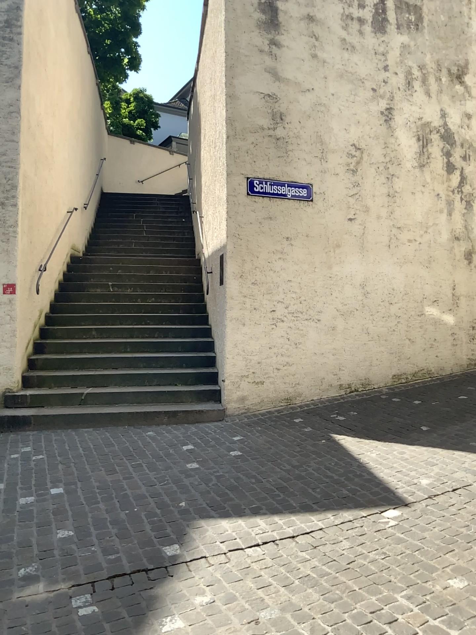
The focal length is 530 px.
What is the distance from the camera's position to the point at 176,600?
2.61 metres

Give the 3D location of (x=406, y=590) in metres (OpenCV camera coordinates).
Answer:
(0.82, 1.35, 2.59)

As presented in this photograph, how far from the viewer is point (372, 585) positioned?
266cm

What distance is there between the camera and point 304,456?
4633 millimetres

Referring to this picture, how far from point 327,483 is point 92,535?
1771 millimetres

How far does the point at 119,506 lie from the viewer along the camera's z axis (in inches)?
146

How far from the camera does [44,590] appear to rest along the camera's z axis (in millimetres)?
2738

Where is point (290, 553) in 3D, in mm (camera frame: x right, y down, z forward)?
(296, 1374, 3061)

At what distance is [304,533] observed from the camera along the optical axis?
10.8 ft

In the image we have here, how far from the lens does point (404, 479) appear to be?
13.4 ft

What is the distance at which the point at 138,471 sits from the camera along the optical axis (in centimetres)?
433

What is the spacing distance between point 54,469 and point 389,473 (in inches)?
107

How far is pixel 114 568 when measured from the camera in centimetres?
294

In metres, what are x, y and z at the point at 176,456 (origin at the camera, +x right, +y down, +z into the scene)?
(-0.56, 1.25, 4.69)
